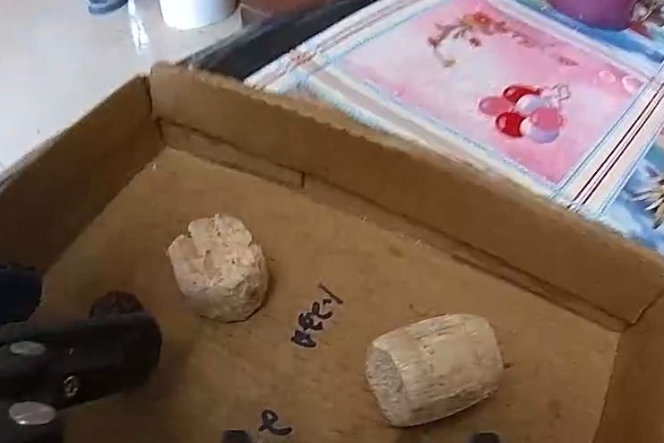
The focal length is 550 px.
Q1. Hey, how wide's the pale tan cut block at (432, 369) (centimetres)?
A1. 3.6 centimeters

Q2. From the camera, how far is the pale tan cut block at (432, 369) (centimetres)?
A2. 13.8 centimeters

